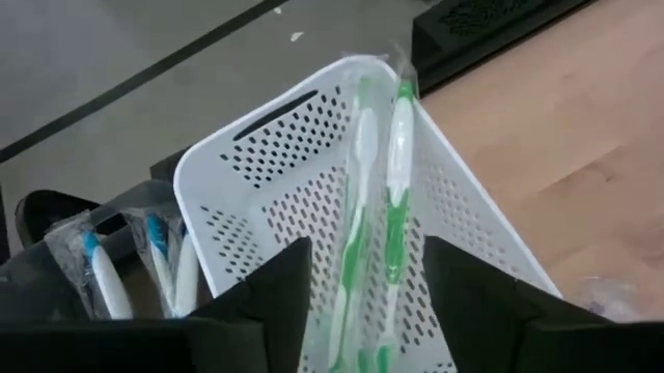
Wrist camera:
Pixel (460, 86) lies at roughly 11.0 inches from the camera.
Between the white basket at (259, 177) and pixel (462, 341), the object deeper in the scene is the white basket at (259, 177).
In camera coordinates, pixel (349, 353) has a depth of 8.4 inches.
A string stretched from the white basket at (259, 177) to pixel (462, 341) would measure 8.3 inches.
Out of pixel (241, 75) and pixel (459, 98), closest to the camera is pixel (459, 98).
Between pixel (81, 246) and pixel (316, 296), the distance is 6.1 inches.
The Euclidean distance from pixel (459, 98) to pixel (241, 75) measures 47.7 inches.
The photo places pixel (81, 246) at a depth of 8.1 inches.
